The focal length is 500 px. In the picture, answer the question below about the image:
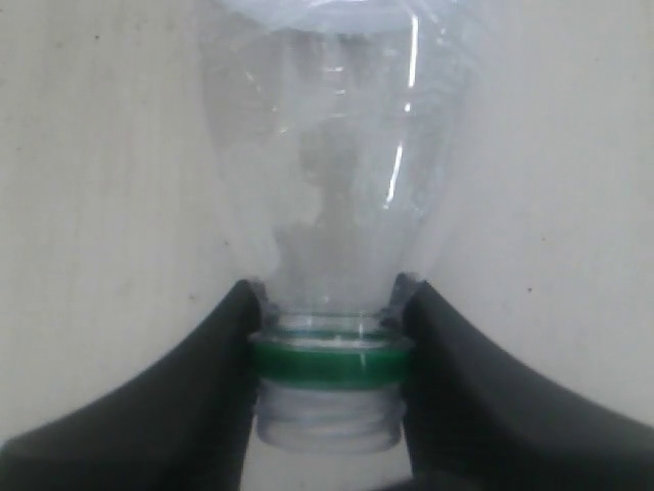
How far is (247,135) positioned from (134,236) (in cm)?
4.4

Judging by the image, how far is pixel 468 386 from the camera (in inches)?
3.05

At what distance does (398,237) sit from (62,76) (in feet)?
0.373

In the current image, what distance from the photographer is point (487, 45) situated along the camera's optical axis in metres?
0.144

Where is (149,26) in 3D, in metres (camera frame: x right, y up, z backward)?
(-0.054, 0.060, -0.156)

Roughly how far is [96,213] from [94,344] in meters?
0.038

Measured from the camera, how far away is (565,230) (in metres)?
0.136

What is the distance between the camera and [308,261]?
0.452ft

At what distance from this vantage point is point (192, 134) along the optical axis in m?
0.150

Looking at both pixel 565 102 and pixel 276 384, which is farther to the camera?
pixel 565 102

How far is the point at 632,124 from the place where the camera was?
0.452ft

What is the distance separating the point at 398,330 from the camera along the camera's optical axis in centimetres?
11.1

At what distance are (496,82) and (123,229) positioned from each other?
0.379 ft

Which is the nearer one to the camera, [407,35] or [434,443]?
[434,443]

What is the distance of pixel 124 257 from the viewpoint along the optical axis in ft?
0.484

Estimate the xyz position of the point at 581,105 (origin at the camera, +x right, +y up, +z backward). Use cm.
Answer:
(7.1, 3.2, -14.0)

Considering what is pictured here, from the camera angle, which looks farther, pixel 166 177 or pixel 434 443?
pixel 166 177

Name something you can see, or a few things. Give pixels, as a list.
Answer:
- green ring (329, 360)
